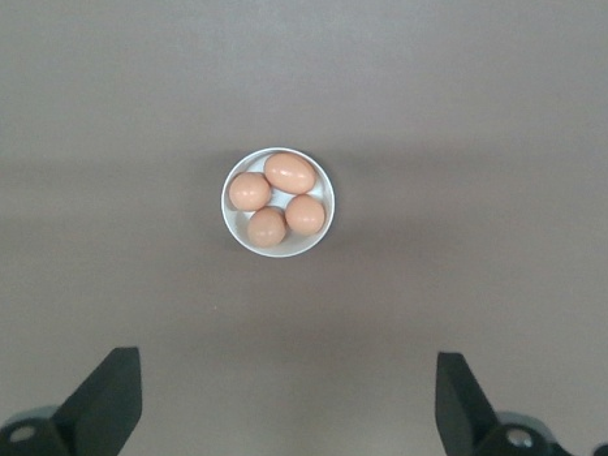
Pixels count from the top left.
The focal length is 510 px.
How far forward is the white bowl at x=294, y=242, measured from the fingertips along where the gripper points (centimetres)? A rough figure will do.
About 39 cm.
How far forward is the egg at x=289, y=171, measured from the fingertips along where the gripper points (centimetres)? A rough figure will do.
About 37 cm.
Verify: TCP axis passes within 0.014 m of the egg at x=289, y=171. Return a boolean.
False
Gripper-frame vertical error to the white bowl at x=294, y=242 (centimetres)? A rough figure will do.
Down: 6 cm.
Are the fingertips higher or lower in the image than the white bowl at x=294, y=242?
Lower.
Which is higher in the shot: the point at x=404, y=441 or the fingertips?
The fingertips.
